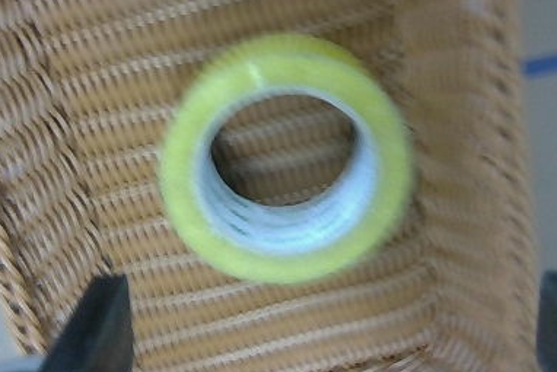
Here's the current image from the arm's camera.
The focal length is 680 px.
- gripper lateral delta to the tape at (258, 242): Left by 2.7 cm.
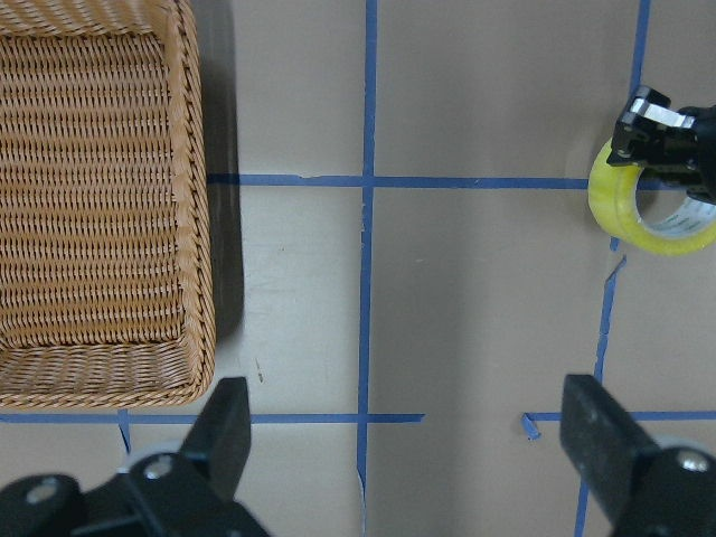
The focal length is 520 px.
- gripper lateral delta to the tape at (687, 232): Right by 25.1 cm.
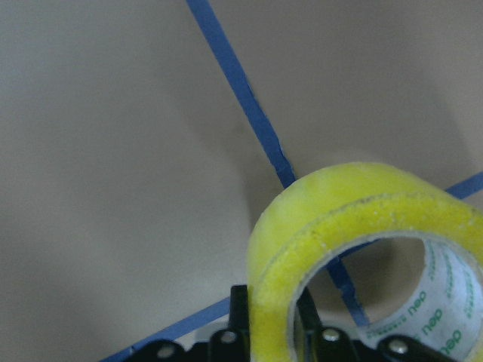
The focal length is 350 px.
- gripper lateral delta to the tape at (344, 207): Right by 2.3 cm.
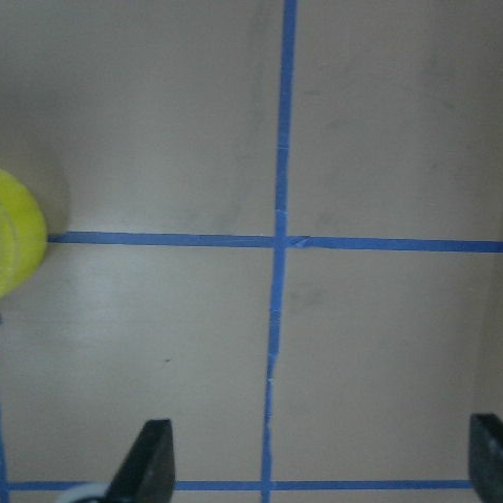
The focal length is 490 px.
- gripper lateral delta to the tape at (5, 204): Left by 21.1 cm.
